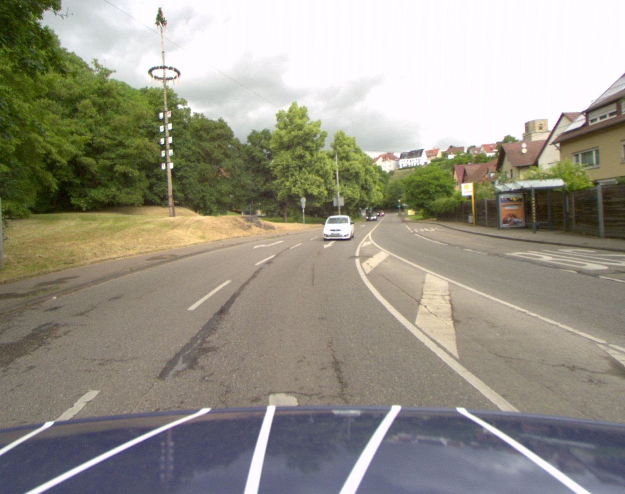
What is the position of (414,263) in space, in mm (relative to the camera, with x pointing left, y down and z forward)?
(-3176, 504, 12382)

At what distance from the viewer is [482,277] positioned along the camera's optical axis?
9.83 metres

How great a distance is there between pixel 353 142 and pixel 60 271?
6415 cm

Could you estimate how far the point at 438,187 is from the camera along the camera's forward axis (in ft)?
161

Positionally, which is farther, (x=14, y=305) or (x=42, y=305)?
(x=42, y=305)

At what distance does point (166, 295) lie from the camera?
801 centimetres

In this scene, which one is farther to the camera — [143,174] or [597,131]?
[143,174]

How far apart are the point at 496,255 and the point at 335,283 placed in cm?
796

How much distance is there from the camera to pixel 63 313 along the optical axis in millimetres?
6569

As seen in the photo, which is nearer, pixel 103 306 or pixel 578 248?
pixel 103 306

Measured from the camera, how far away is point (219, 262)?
13.5m

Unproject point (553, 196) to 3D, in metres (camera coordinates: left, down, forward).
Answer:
(-12.74, -2.81, 21.34)

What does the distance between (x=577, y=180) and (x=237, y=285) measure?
1902 centimetres

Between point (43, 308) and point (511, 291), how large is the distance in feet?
31.0

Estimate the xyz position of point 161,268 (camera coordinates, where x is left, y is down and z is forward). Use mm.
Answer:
(5136, 728, 12036)

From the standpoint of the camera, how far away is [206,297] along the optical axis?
7.74 metres

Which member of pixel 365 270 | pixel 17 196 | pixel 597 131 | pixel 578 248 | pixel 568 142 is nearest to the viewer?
pixel 17 196

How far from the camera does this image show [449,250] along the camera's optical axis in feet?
53.8

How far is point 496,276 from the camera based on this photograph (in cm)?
1003

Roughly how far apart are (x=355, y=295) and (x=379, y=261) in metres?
5.21

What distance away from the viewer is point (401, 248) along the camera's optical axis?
17.5 metres

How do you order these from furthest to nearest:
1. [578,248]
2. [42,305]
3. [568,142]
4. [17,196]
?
[568,142] > [578,248] > [17,196] > [42,305]

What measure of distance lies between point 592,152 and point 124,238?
3389 centimetres
